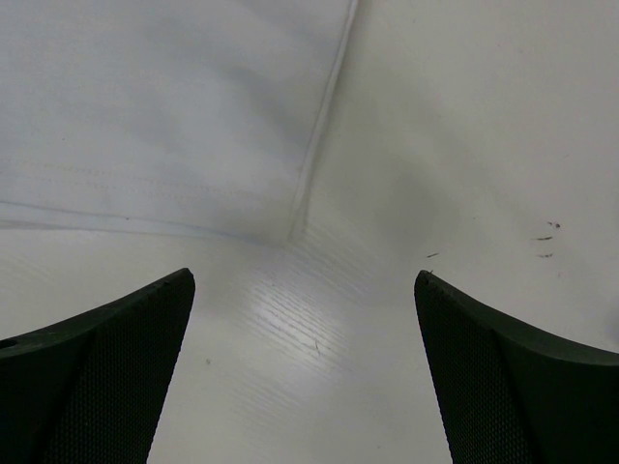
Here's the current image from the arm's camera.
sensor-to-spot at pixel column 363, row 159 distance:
212 millimeters
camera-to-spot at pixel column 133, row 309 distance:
101 millimeters
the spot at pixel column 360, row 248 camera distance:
233 millimeters
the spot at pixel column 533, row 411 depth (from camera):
67 millimeters
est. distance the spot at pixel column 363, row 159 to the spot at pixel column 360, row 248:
55 millimeters
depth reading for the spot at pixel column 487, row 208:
238 millimeters
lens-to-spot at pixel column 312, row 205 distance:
217 millimeters
